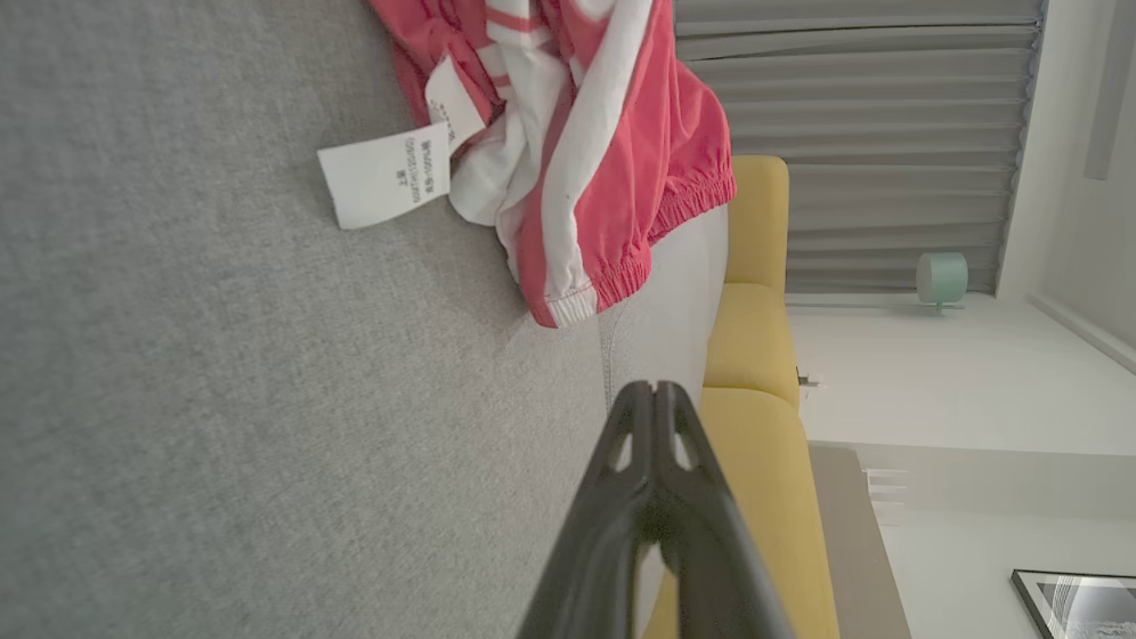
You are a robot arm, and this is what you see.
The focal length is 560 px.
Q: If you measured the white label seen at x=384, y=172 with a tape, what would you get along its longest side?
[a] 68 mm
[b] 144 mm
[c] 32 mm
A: c
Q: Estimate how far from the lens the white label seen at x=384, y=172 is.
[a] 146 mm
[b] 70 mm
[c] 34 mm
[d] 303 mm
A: a
